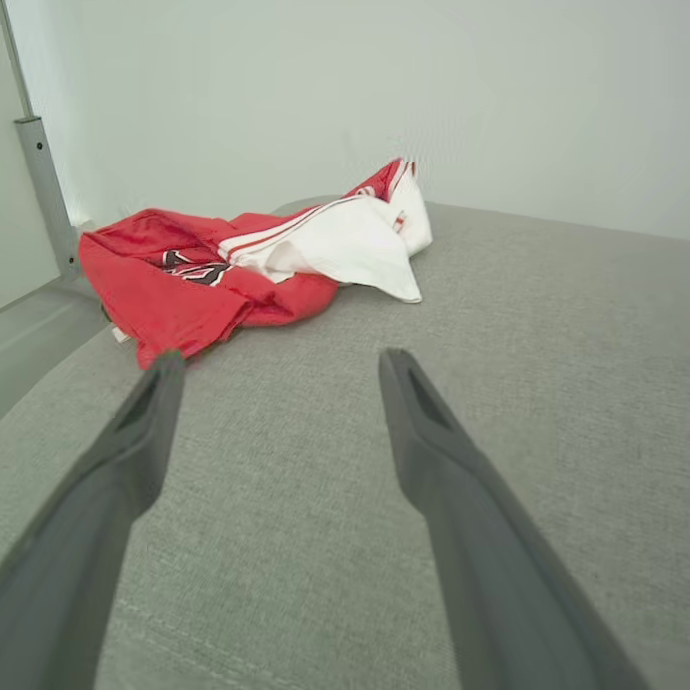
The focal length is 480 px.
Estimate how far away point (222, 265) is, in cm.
34.8
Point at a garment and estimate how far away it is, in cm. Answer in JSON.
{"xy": [183, 291], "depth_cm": 31.3}
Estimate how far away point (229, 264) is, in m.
0.357
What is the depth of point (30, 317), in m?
0.972
